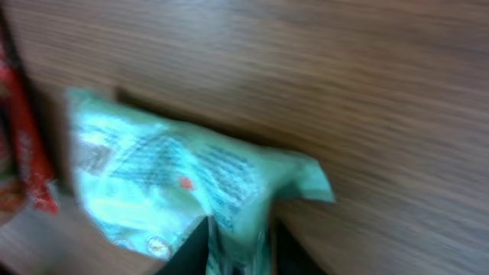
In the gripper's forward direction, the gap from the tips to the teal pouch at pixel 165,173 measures 0.017 m.
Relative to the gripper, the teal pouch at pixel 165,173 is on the left.
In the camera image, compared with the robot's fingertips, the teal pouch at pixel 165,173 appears higher.
